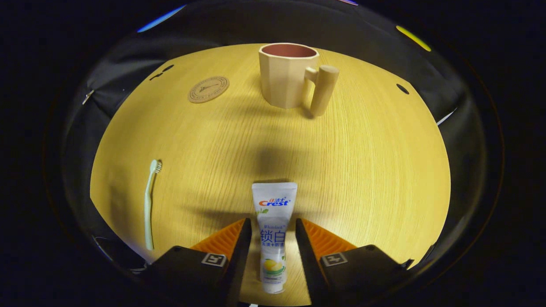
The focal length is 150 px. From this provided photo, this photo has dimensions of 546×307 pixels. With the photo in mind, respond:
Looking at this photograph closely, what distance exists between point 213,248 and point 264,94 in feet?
0.692

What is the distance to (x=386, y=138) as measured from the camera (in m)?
0.171

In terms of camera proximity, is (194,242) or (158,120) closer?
(194,242)

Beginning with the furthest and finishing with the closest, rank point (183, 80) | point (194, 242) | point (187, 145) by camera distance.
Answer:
1. point (183, 80)
2. point (187, 145)
3. point (194, 242)

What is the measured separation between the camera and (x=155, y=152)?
0.179 metres

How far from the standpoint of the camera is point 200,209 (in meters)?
0.151

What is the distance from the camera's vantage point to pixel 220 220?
14.6 centimetres

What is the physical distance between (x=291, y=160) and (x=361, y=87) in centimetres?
21.2

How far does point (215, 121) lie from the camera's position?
0.191 m

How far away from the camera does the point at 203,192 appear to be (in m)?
0.158

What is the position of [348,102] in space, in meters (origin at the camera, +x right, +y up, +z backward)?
(0.120, 0.092, -0.192)

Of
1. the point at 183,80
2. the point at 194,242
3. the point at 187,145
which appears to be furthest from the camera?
the point at 183,80

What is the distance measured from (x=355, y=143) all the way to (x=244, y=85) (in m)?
0.197

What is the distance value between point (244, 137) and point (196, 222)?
0.472 ft

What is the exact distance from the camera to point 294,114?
0.188 meters

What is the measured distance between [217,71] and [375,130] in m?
0.312

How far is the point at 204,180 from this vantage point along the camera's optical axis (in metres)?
0.164

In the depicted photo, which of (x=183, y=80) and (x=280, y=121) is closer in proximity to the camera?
(x=280, y=121)

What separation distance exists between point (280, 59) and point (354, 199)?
200 mm

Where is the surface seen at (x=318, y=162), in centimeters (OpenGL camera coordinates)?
(5.4, -1.2, -16.4)

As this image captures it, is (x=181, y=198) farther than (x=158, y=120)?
No

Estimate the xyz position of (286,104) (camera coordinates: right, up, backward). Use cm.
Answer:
(1.9, 7.6, -18.7)

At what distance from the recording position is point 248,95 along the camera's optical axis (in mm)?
202
